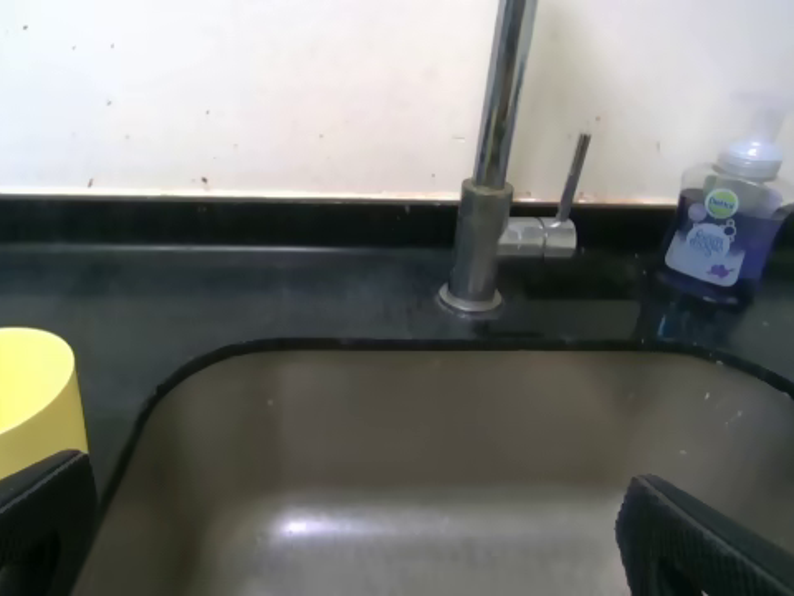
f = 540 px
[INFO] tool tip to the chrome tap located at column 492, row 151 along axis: 0.311 metres.
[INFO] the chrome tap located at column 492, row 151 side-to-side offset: 0.088 metres to the right.
